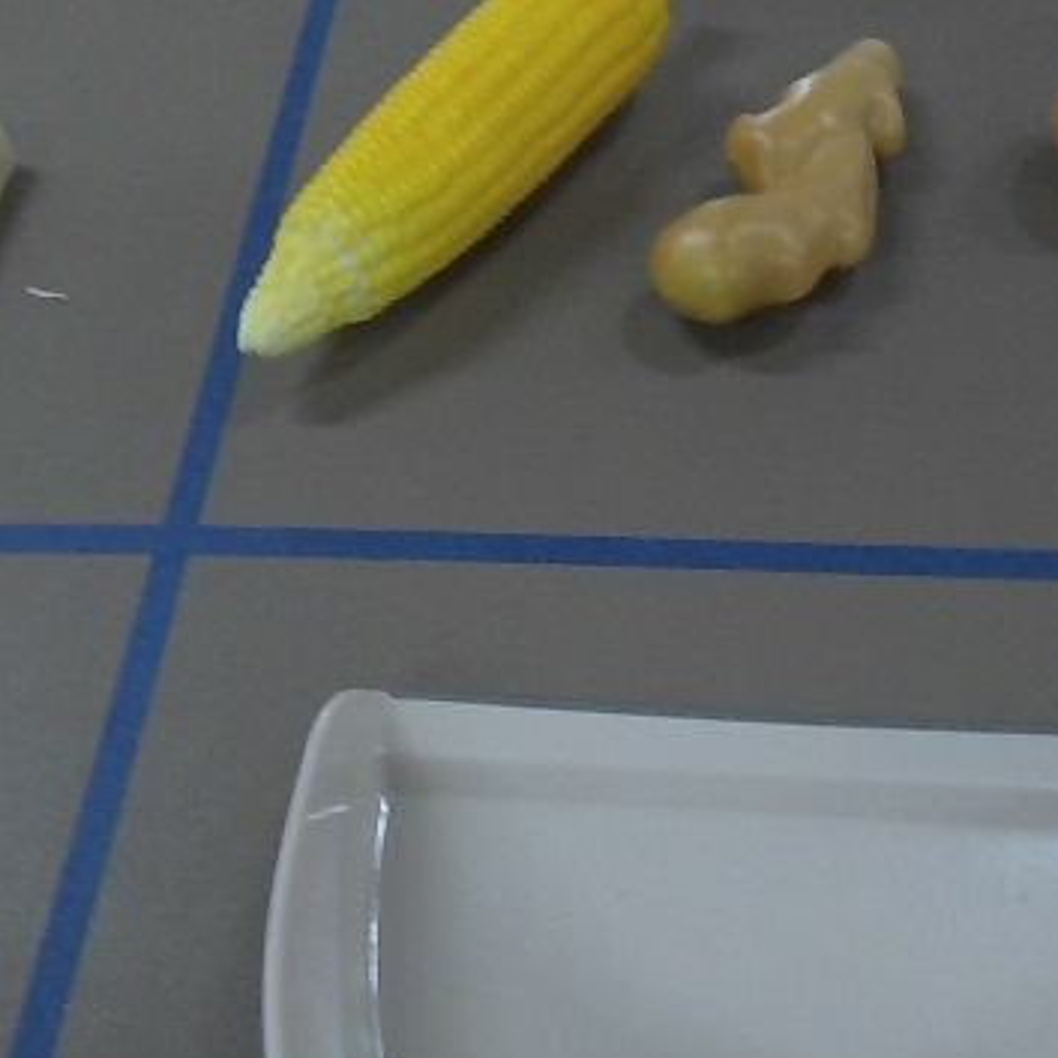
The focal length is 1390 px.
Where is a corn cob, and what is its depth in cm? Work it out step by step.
Location: (531, 73)
Endpoints: (382, 100), (502, 221)
Apparent size = sqrt((502 - 382)**2 + (221 - 100)**2) = 170 px
True size ~ 4.7 cm
Distance = focal length * true size / apparent size = 1390 * 4.7 / 170 = 38.4 cm
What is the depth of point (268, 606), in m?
0.365
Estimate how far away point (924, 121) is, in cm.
45.2
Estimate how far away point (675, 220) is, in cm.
39.8
